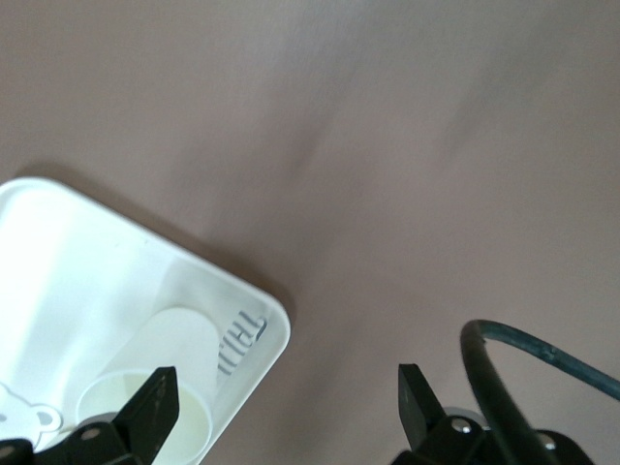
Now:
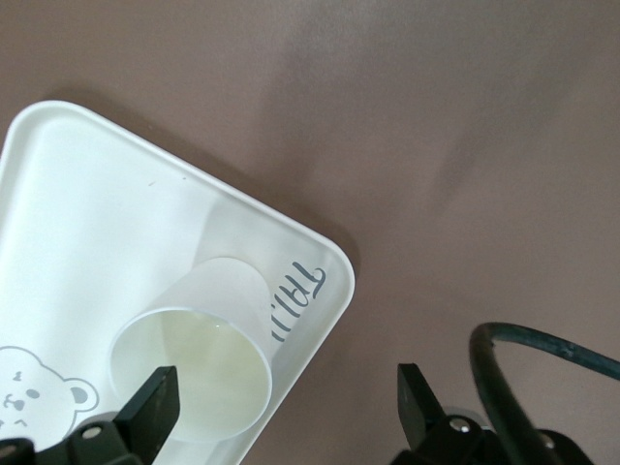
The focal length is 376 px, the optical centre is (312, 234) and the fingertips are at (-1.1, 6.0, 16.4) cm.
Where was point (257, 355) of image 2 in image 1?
[197, 402]
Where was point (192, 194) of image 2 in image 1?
[152, 255]
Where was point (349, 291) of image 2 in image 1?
[286, 336]
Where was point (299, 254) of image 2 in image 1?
[245, 305]
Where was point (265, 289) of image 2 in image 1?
[214, 334]
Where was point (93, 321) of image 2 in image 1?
[60, 356]
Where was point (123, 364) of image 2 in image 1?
[89, 410]
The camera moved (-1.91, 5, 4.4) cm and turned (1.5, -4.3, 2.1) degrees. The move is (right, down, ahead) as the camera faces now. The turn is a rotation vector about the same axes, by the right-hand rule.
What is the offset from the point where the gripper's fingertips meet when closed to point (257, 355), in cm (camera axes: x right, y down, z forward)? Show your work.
In image 1: (197, 402)
Lens distortion: small
Without the rotation = (197, 402) rotated by (-1.5, 4.3, -2.1) degrees = (232, 414)
Shift in y = 414 - 355 = 59 px
Pixels from centre = 414 - 234 = 180 px
Depth = (focal length · move down - pixels from centre · move ahead) / shift = (376 · 5 - 180 · 4.4) / 59 = (1880 - 792) / 59 = 1088 / 59 = 18.4 cm
Right of the camera = (x - centre x) · depth / focal length = (257 - 312) · 18.4 / 376 = -2.7 cm
Down from the camera = (y - centre y) · depth / focal length = (355 - 234) · 18.4 / 376 = 5.9 cm
Offset = (right, down, depth) - fingertips = (-2.7, 5.9, 18.4) - (-1.1, 6.0, 16.4) = (-1.6, -0.1, 2.0) cm
Between the fingers? no
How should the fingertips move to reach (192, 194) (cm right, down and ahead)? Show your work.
In image 1: (152, 255)
Lens distortion: small
Without the rotation = (152, 255) rotated by (-1.5, 4.3, -2.1) degrees = (185, 269)
Shift in y = 269 - 194 = 75 px
Pixels from centre = 269 - 234 = 35 px
Depth = (focal length · move down - pixels from centre · move ahead) / shift = (376 · 5 - 35 · 4.4) / 75 = (1880 - 154) / 75 = 1726 / 75 = 23.0 cm
Right of the camera = (x - centre x) · depth / focal length = (192 - 312) · 23.0 / 376 = -7.3 cm
Down from the camera = (y - centre y) · depth / focal length = (194 - 234) · 23.0 / 376 = -2.4 cm
Offset = (right, down, depth) - fingertips = (-7.3, -2.4, 23.0) - (-1.1, 6.0, 16.4) = (-6.2, -8.4, 6.6) cm
Between the fingers? no
